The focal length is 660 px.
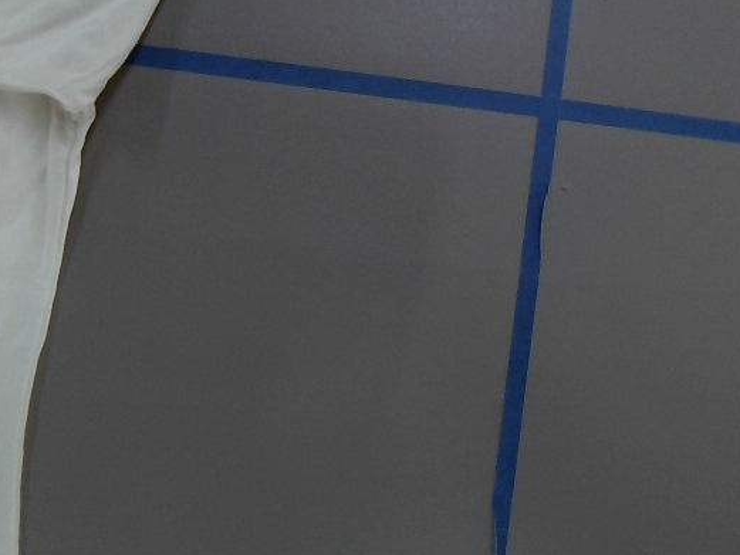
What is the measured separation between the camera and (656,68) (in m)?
0.320

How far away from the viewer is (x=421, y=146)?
0.311 m

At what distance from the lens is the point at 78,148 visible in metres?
0.293

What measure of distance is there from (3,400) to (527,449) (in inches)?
9.61

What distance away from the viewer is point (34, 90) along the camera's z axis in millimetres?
281

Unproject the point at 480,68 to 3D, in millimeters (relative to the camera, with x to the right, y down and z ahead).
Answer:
(53, -100, 313)

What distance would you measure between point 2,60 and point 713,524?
398 millimetres

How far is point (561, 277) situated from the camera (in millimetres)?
318

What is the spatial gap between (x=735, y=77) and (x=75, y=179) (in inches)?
12.57

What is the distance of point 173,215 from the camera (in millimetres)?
302

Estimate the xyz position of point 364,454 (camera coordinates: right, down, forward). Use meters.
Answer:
(-0.003, 0.084, 0.312)

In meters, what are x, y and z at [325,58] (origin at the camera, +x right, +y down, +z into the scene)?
(-0.021, -0.103, 0.306)

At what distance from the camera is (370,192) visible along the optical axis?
310 millimetres

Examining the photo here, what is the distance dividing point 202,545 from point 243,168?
17.7cm

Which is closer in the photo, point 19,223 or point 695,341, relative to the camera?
point 19,223

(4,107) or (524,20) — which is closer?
(4,107)

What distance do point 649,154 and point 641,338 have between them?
9.0 centimetres

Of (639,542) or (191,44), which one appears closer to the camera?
(191,44)

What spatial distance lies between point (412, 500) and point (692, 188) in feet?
0.668

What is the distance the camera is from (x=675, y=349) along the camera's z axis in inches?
12.75

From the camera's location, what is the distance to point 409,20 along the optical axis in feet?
1.014
